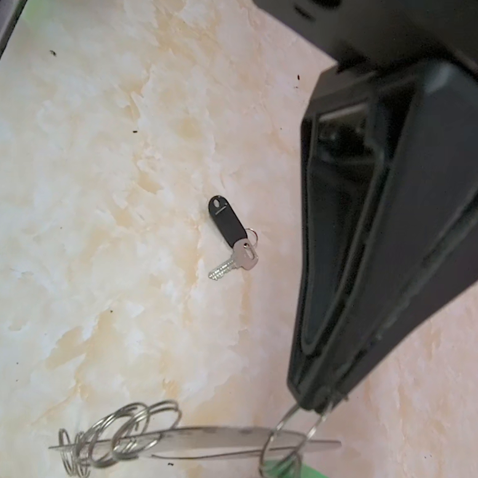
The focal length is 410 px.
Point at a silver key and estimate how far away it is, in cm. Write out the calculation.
Location: (243, 259)
Endpoints: (214, 280), (253, 247)
Size in the image = sqrt((253 - 214)^2 + (280 - 247)^2) = 51 px
Real size: about 4.6 cm
Depth = focal length * real size / size in the image = 410 * 4.6 / 51 = 37.0 cm
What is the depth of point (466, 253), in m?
0.090
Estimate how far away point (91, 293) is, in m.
0.279
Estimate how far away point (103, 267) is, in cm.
28.9
